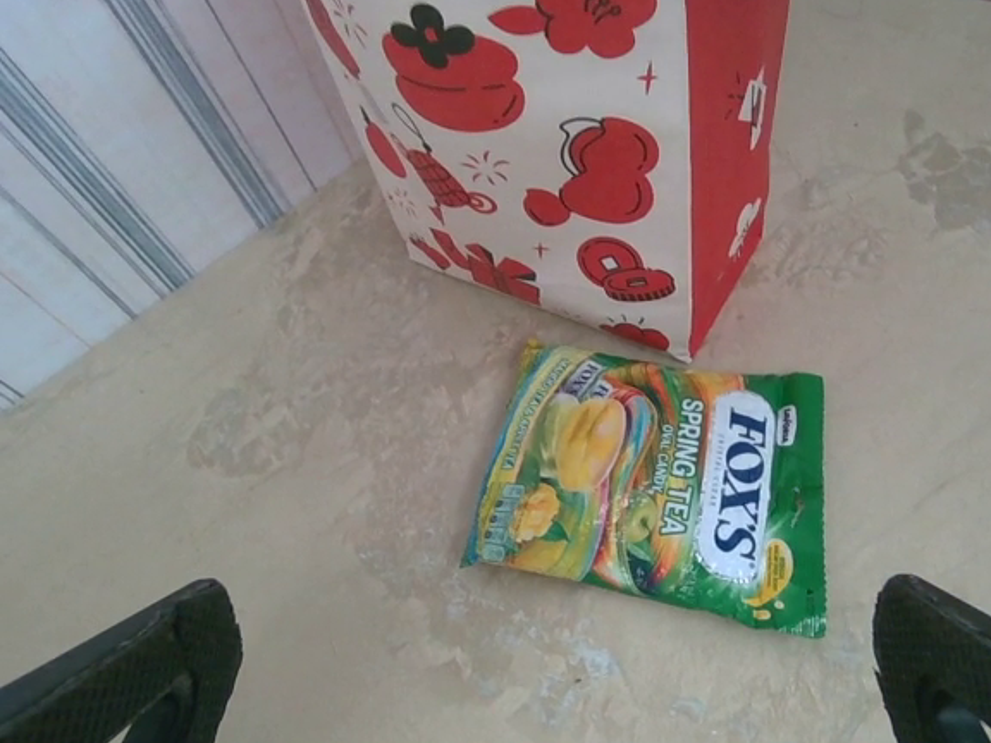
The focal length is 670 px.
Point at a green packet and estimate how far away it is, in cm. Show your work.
Position in the image: (663, 489)
Opposite edges: (492, 450), (822, 508)
Apparent span = sqrt((822 - 492)^2 + (508 - 450)^2) = 335 px
Real span ≈ 16.2 cm
Depth = focal length * real span / apparent span = 670 * 16.2 / 335 = 32.4 cm
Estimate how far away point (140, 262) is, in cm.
46.4
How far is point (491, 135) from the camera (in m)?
0.292
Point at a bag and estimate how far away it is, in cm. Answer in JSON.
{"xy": [568, 126], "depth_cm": 27.2}
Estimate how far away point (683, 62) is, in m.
0.241
